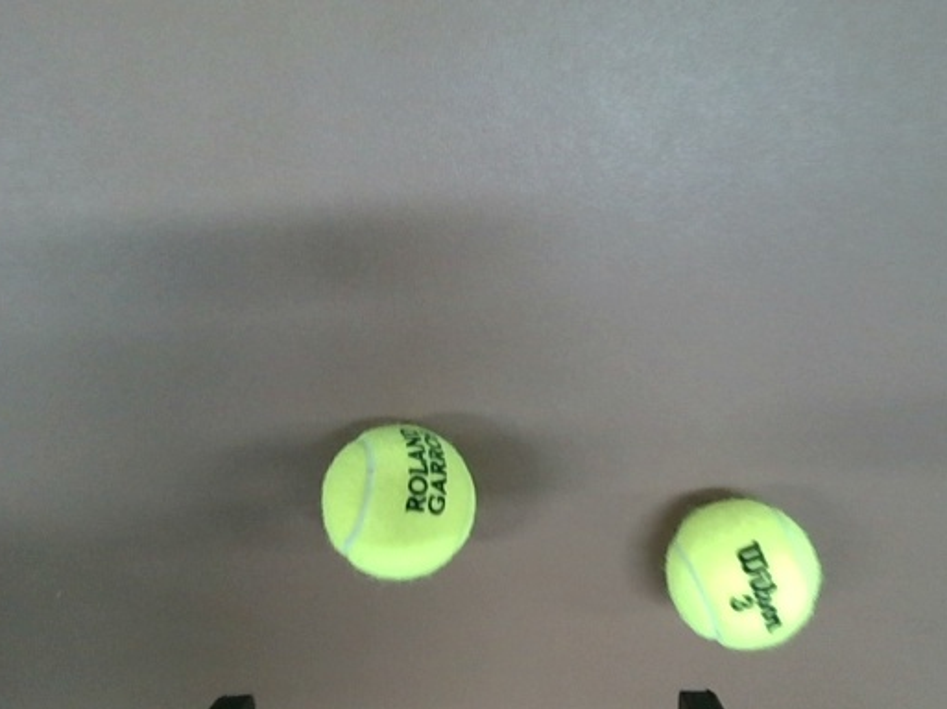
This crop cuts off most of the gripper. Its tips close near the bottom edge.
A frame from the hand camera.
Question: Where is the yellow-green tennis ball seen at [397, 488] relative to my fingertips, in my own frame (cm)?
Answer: It's 3.5 centimetres left, 2.8 centimetres up and 12.7 centimetres forward.

